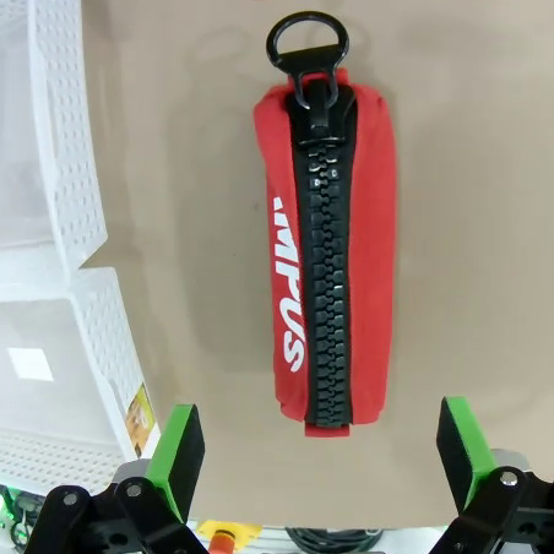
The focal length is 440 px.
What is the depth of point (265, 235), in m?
0.305
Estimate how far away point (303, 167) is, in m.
0.197
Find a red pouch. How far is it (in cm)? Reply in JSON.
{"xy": [322, 125], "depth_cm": 19.2}
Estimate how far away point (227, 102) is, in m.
0.271
